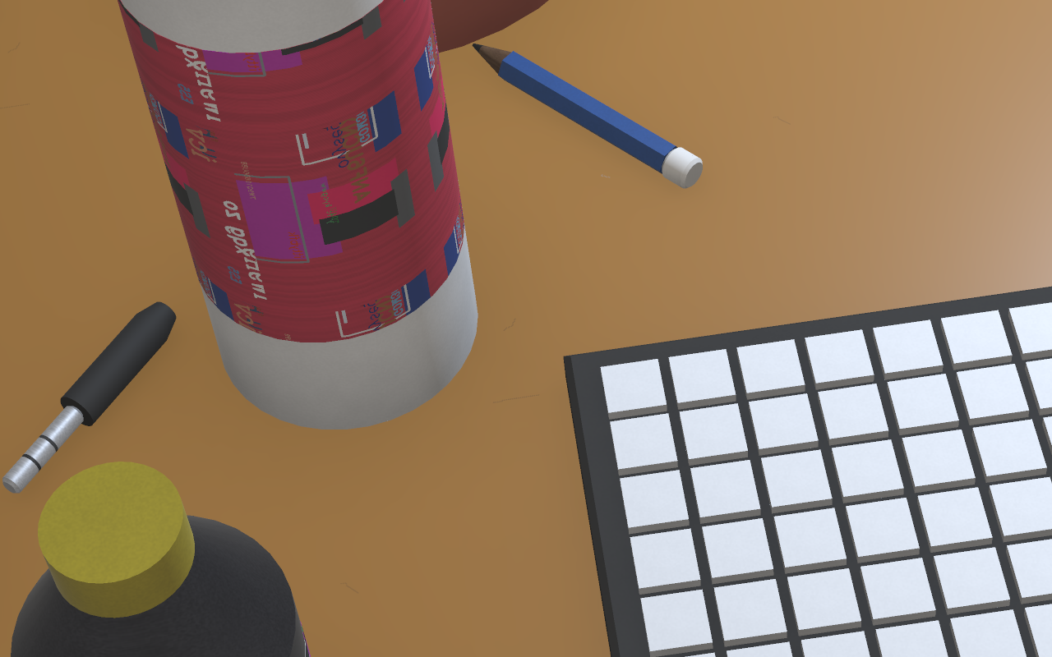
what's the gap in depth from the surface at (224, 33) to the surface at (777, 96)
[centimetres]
Around 18.8 cm, I think.

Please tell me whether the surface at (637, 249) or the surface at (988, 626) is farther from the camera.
The farther one is the surface at (637, 249).

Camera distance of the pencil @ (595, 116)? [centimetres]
Roughly 74.7 cm.

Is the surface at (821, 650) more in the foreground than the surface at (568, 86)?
Yes.

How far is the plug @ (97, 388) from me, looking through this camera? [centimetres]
Roughly 69.5 cm.

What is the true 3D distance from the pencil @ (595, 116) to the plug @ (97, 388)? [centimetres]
17.2 cm

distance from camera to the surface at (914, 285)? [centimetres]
70.8 cm.

